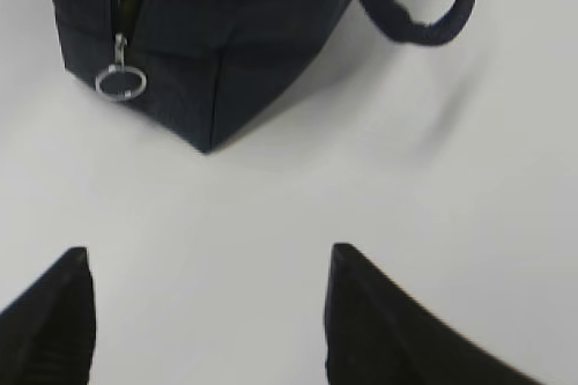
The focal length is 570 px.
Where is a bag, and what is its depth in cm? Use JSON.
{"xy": [194, 12], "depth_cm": 27.6}
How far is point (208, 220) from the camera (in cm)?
36.7
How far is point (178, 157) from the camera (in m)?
0.386
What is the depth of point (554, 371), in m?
0.327
